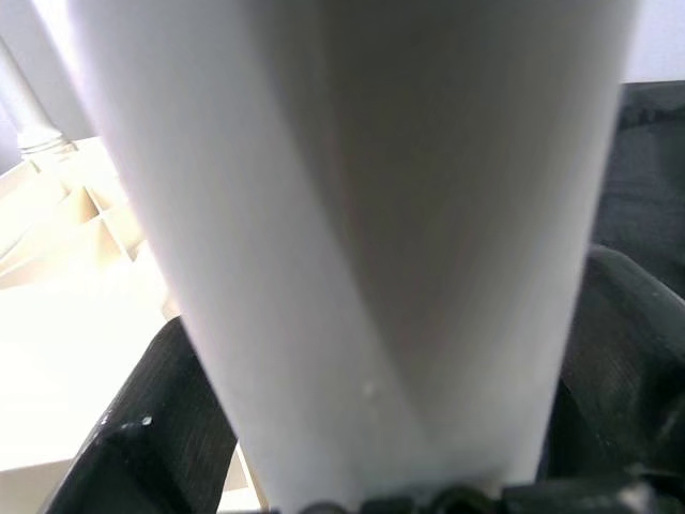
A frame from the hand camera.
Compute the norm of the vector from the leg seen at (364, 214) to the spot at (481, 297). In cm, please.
approx. 1.8 cm
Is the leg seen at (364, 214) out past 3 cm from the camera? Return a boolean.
true
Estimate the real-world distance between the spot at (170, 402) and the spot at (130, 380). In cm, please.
approx. 0.8 cm
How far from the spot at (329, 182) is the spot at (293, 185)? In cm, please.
approx. 0.4 cm
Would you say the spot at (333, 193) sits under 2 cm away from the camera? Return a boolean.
false
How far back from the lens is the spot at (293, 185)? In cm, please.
approx. 4.5 cm
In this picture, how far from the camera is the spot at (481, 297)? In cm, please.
approx. 5.1 cm
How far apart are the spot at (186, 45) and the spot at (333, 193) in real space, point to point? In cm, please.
approx. 2.0 cm
